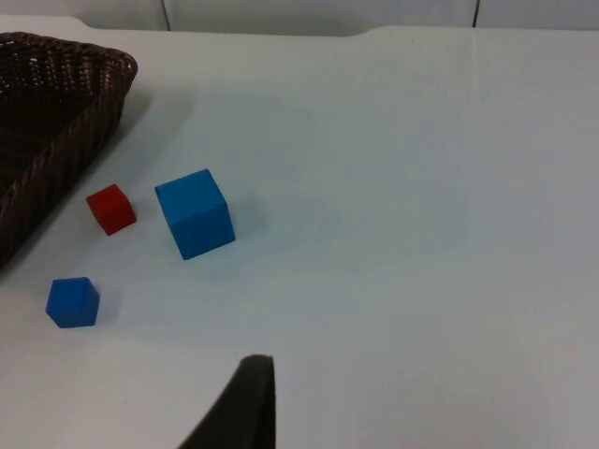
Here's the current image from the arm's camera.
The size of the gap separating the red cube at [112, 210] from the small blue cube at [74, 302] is 6.9 cm.
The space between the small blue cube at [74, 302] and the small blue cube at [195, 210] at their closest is 7.2 cm.
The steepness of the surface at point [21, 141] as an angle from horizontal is 0°.
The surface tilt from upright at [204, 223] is 1°.
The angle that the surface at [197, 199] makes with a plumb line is 90°.
